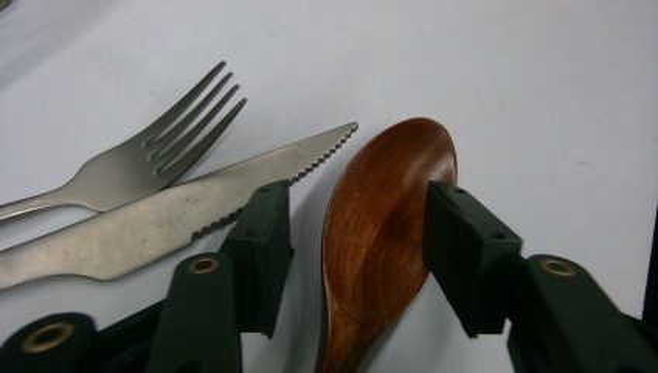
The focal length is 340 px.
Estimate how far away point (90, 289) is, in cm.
9.6
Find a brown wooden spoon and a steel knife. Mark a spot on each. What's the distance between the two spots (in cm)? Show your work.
Brown wooden spoon: at (373, 233), depth ≈ 8.3 cm
Steel knife: at (155, 226), depth ≈ 10.3 cm
Gap in the image plane ≈ 6.4 cm
Depth gap = 10.3 - 8.3 = 2.0 cm
Straight-line distance = √(gap in the image plane² + depth gap²) = √(6.4² + 2.0²) = 6.7 cm
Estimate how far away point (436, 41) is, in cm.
15.4
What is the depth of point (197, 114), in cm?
12.2
